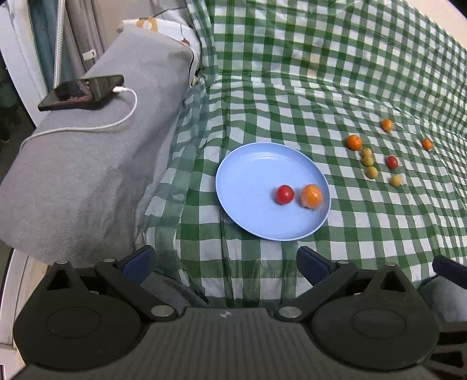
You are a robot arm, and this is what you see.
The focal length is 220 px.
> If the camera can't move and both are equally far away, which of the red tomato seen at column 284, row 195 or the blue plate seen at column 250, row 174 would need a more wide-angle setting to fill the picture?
the blue plate
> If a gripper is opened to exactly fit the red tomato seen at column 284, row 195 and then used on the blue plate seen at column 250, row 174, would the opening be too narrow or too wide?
too narrow
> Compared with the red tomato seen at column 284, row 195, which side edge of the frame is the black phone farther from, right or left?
right
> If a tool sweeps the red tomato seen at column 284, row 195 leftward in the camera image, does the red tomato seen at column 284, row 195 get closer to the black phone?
yes
